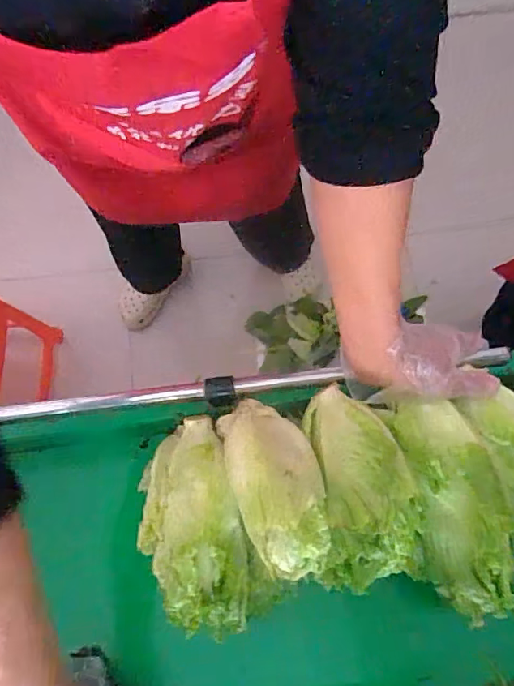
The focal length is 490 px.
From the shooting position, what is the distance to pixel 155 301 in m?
1.285

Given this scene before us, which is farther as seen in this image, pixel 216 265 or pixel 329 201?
pixel 216 265

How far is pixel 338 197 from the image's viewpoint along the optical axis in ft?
1.227

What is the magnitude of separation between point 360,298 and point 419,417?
0.424ft

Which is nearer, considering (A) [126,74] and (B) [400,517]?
(A) [126,74]

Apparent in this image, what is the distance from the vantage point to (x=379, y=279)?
40.0 cm

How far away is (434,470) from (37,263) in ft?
3.680

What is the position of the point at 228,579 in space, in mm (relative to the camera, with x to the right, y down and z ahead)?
(-25, 204, 421)

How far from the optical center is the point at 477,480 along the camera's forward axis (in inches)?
15.79

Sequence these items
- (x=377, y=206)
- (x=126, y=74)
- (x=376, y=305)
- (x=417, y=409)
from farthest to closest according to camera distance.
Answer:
(x=417, y=409) → (x=376, y=305) → (x=377, y=206) → (x=126, y=74)

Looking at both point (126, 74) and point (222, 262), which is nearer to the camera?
point (126, 74)

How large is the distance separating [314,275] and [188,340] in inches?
15.47

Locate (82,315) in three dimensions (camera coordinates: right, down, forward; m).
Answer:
(-0.456, -0.073, 1.272)

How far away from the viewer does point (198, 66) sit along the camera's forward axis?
29.1 cm

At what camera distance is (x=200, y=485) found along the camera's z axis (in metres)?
0.440

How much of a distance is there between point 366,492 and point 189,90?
334 mm

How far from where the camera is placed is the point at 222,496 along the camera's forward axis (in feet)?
1.457

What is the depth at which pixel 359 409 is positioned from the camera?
0.457m

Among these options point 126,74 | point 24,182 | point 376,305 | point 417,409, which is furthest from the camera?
point 24,182

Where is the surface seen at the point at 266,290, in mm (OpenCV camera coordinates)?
(26, -144, 1342)

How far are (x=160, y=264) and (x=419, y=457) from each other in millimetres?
958

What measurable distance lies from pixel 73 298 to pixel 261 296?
496mm

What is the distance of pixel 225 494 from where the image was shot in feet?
1.469
